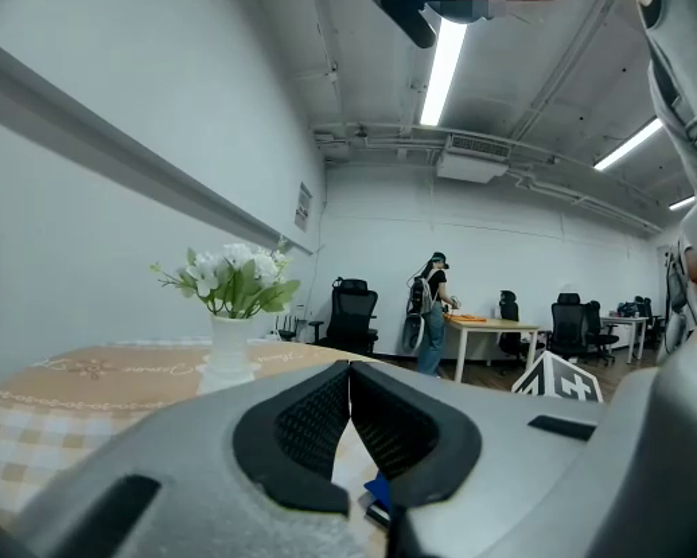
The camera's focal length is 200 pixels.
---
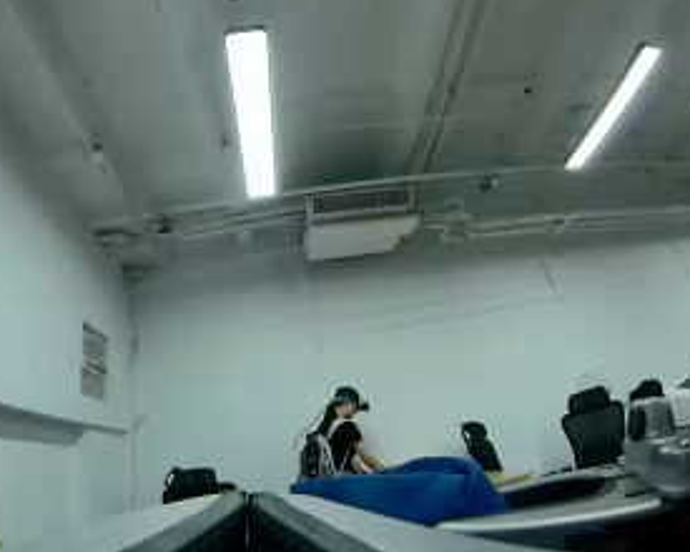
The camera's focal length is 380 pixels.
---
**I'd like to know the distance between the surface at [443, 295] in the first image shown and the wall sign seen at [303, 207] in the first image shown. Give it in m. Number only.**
2.03

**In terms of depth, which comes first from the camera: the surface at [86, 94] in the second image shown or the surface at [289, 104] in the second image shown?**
surface at [86, 94] in the second image shown

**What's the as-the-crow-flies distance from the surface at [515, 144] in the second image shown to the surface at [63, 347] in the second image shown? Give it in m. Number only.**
4.58

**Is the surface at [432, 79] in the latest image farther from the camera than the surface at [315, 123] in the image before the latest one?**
Yes.

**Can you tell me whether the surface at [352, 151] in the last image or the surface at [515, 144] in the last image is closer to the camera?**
surface at [352, 151] in the last image

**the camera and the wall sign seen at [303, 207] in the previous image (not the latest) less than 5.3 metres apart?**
Yes.

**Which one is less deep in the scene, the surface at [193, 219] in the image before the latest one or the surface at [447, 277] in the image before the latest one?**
surface at [193, 219] in the image before the latest one

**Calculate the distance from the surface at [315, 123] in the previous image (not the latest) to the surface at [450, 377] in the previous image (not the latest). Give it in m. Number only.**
3.81

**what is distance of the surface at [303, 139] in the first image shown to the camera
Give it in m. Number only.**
2.12

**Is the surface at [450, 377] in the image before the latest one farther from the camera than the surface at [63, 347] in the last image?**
Yes.

